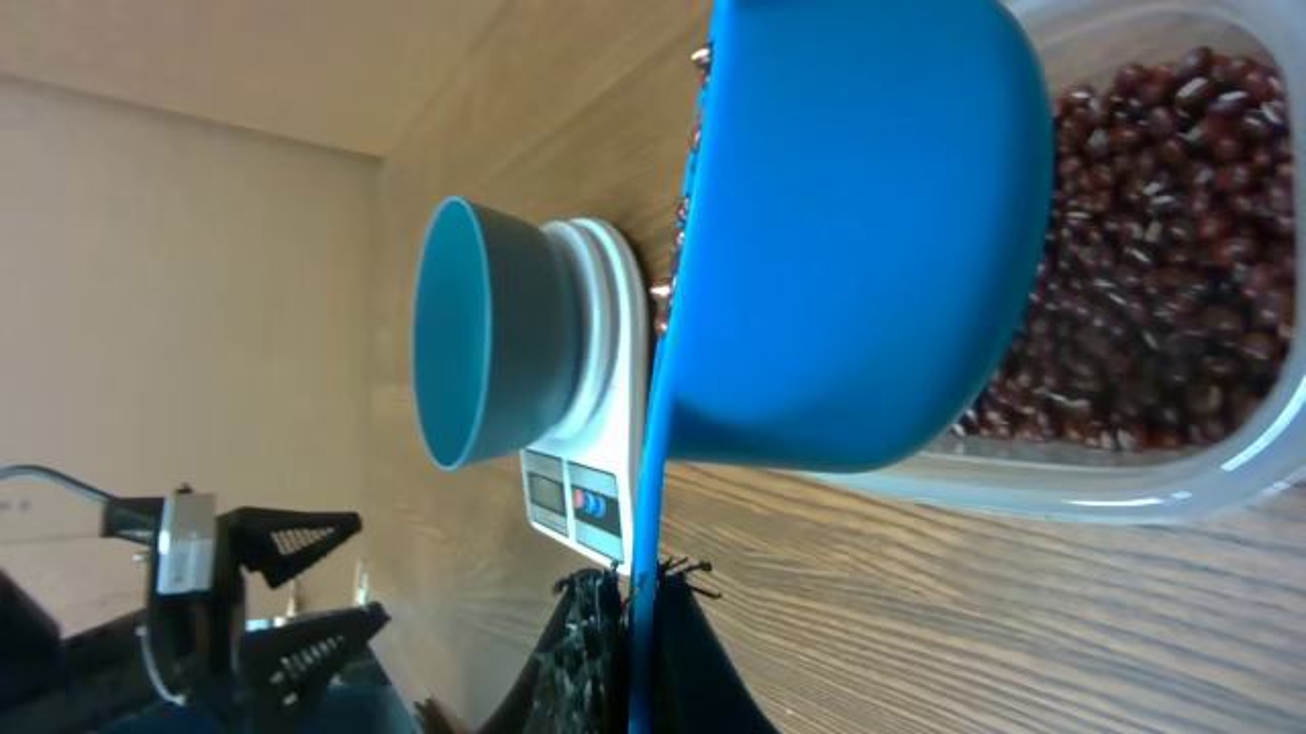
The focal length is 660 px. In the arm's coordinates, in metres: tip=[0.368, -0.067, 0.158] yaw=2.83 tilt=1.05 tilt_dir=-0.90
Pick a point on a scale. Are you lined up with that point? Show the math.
Scale: pixel (582, 461)
Going straight down, the gripper lands at: (1125, 513)
Gap right in the picture ≈ -0.298 m
Gap up in the picture ≈ -0.002 m
Picture right, in the arm's axes = (cos(yaw), sin(yaw)) = (cos(2.83), sin(2.83)) = (-0.952, 0.307)
Picture up, in the arm's axes = (-sin(yaw), cos(yaw)) = (-0.307, -0.952)
Move = gap right × picture right + gap up × picture up = -0.298 × (-0.952, 0.307) + (-0.002) × (-0.307, -0.952) = (0.284, -0.090) m
Goal = tip + move = (0.368, -0.067) + (0.284, -0.090) = (0.652, -0.157) m
Length of the move = √(0.284² + (-0.090)²) = 0.298 m
Lined up (within 0.02 m)? 0.298 ≥ 0.02, so no
